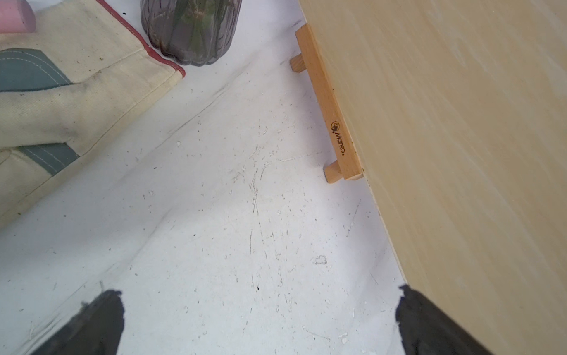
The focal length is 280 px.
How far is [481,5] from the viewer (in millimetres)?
213

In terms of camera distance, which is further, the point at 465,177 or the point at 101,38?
the point at 101,38

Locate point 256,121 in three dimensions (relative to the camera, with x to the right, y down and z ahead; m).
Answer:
(-0.034, -0.064, 0.327)

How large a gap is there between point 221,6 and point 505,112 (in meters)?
0.25

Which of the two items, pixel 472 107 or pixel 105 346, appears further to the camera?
pixel 472 107

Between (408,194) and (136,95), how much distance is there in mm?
271

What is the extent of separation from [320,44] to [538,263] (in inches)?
10.63

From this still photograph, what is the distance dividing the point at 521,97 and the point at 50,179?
35.5 cm

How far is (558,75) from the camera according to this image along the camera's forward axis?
0.19m

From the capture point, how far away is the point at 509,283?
0.22 metres

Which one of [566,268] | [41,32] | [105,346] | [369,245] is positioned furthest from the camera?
[369,245]

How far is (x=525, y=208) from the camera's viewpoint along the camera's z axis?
21.0 centimetres

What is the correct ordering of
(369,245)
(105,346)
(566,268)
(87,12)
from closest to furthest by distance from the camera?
(105,346) → (566,268) → (87,12) → (369,245)

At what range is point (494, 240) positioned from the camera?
0.23 meters

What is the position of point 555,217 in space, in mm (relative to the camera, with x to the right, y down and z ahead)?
(180, 23, 200)

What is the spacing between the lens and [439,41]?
0.24 meters

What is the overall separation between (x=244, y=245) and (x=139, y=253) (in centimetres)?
9.2

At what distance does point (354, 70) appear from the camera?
0.969 feet

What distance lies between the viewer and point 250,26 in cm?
37.2

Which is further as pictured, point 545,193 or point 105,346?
point 545,193

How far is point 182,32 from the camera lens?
25.6 cm

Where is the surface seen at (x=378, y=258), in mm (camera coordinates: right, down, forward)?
(112, 89, 351)

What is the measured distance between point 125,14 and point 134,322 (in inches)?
11.36
